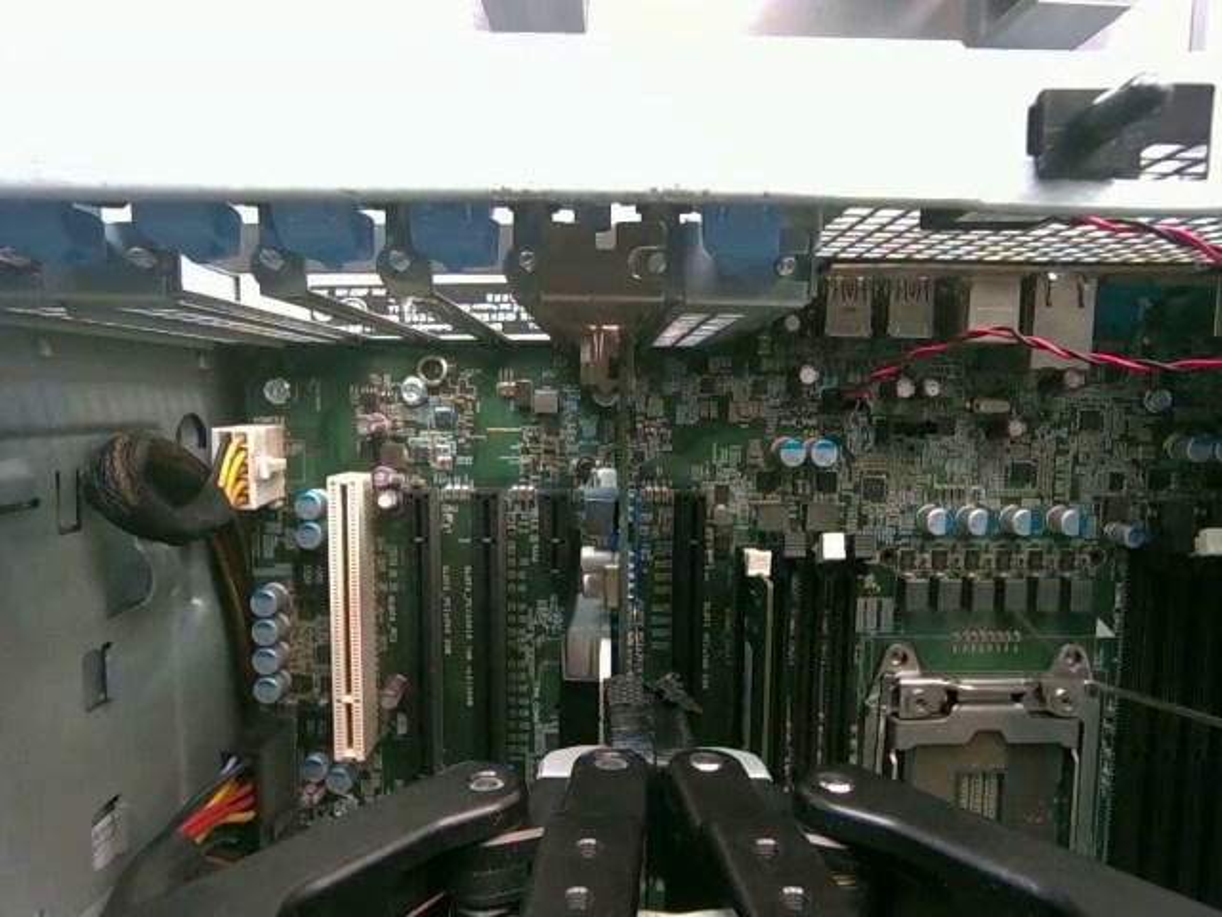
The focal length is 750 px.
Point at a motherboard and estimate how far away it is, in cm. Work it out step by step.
Location: (850, 568)
Edges: (253, 532), (1124, 570)
Size in pixels = sqrt((1124 - 253)^2 + (570 - 532)^2) = 872 px
Real size ≈ 27.3 cm
Depth = focal length * real size / size in pixels = 750 * 27.3 / 872 = 23.5 cm
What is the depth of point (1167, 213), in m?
0.08
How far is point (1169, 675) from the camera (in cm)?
23.7
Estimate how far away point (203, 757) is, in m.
0.22
